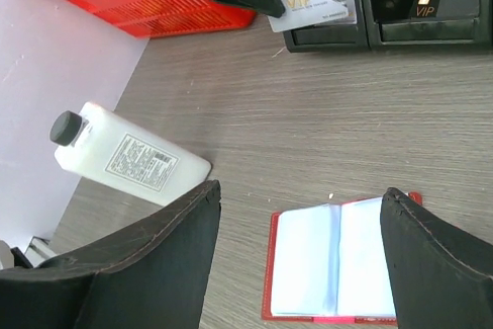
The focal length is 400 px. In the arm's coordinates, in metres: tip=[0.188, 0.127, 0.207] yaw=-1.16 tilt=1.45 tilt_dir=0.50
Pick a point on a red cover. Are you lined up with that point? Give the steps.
Red cover: at (331, 320)
Spot straight below the gripper: (461, 285)
Gap right in the image: about -0.110 m
Gap up in the image: about -0.015 m
Image right, in the arm's axes = (cos(yaw), sin(yaw)) = (cos(-1.16), sin(-1.16)) = (0.399, -0.917)
Image up, in the arm's axes = (-sin(yaw), cos(yaw)) = (0.917, 0.399)
Move = gap right * image right + gap up * image up = -0.110 * (0.399, -0.917) + (-0.015) * (0.917, 0.399) = (-0.058, 0.095) m
Target = tip + move = (0.188, 0.127) + (-0.058, 0.095) = (0.130, 0.222) m
Length of the move = sqrt((-0.058)^2 + 0.095^2) = 0.111 m
Lined up (within 0.02 m)? 0.111 >= 0.02, so no
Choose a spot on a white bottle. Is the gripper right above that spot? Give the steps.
White bottle: at (103, 148)
Spot straight below the gripper: (461, 285)
Gap right in the image: about -0.298 m
Gap up in the image: about 0.149 m
Image right, in the arm's axes = (cos(yaw), sin(yaw)) = (cos(-1.16), sin(-1.16)) = (0.399, -0.917)
Image up, in the arm's axes = (-sin(yaw), cos(yaw)) = (0.917, 0.399)
Move = gap right * image right + gap up * image up = -0.298 * (0.399, -0.917) + 0.149 * (0.917, 0.399) = (0.018, 0.333) m
Target = tip + move = (0.188, 0.127) + (0.018, 0.333) = (0.206, 0.460) m
Length of the move = sqrt(0.018^2 + 0.333^2) = 0.333 m
Lined up (within 0.02 m)? 0.333 >= 0.02, so no
